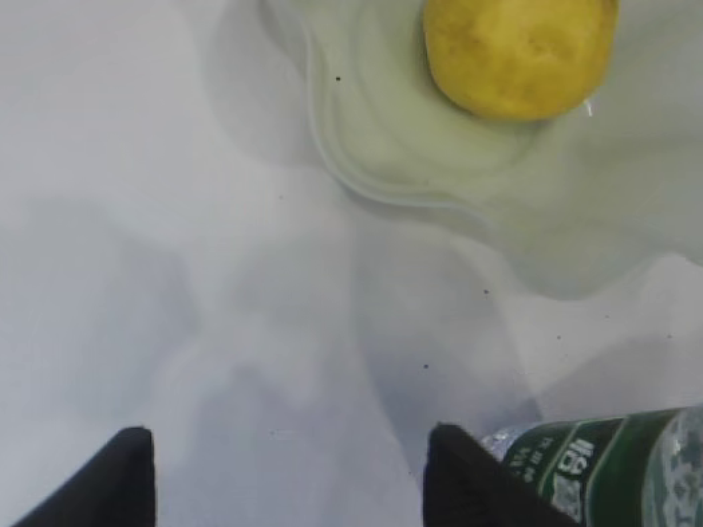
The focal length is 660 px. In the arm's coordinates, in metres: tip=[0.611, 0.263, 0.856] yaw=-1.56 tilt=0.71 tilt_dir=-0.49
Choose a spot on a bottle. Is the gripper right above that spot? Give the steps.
Bottle: at (624, 475)
Spot straight below the gripper: (181, 469)
Error right in the picture ≈ 0.087 m
Error up in the picture ≈ 0.001 m
Picture right, in the arm's axes = (cos(yaw), sin(yaw)) = (cos(-1.56), sin(-1.56)) = (0.011, -1.000)
Picture up, in the arm's axes = (-sin(yaw), cos(yaw)) = (1.000, 0.011)
Move = error right × picture right + error up × picture up = 0.087 × (0.011, -1.000) + 0.001 × (1.000, 0.011) = (0.002, -0.087) m
New position = tip + move = (0.611, 0.263) + (0.002, -0.087) = (0.613, 0.176) m
Distance to move = √(0.002² + (-0.087)²) = 0.087 m
Lined up (within 0.02 m)? 0.087 ≥ 0.02, so no
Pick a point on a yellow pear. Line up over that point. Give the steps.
Yellow pear: at (509, 59)
Spot straight below the gripper: (181, 469)
Error right in the picture ≈ 0.093 m
Error up in the picture ≈ 0.132 m
Picture right, in the arm's axes = (cos(yaw), sin(yaw)) = (cos(-1.56), sin(-1.56)) = (0.011, -1.000)
Picture up, in the arm's axes = (-sin(yaw), cos(yaw)) = (1.000, 0.011)
Move = error right × picture right + error up × picture up = 0.093 × (0.011, -1.000) + 0.132 × (1.000, 0.011) = (0.133, -0.092) m
New position = tip + move = (0.611, 0.263) + (0.133, -0.092) = (0.744, 0.171) m
Distance to move = √(0.133² + (-0.092)²) = 0.162 m
Already lined up (within 0.02 m)? 0.162 ≥ 0.02, so no
